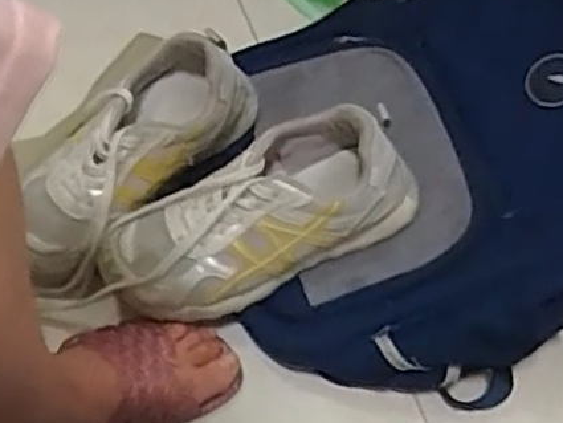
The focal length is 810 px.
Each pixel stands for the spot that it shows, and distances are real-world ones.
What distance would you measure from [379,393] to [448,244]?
13.2cm

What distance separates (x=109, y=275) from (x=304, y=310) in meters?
0.155

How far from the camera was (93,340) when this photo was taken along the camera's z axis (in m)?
0.614

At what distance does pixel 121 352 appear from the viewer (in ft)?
1.971

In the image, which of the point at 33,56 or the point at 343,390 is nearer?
the point at 33,56

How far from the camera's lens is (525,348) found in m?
0.615

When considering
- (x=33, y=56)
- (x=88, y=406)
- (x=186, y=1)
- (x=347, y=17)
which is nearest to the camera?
(x=33, y=56)

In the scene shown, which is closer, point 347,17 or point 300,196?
point 300,196

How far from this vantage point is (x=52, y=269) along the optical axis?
655 millimetres

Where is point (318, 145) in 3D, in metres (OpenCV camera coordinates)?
(0.029, -0.053, 0.661)

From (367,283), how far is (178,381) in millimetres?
166

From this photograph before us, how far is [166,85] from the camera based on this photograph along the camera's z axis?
0.714m

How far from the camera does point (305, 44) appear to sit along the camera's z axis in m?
0.761

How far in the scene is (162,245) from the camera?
0.625 m

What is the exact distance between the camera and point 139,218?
24.89 inches

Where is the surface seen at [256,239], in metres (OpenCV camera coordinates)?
(-0.019, 0.021, 0.604)

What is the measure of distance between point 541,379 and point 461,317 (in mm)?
119

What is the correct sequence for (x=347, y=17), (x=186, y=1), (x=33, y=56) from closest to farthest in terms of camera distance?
1. (x=33, y=56)
2. (x=347, y=17)
3. (x=186, y=1)

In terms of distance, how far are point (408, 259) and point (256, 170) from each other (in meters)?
0.141

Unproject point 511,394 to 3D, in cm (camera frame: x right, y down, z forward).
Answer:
(18.4, 14.7, 65.6)

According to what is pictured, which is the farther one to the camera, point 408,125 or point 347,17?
point 347,17

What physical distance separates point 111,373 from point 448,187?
0.979 ft

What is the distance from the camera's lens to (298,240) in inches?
23.73
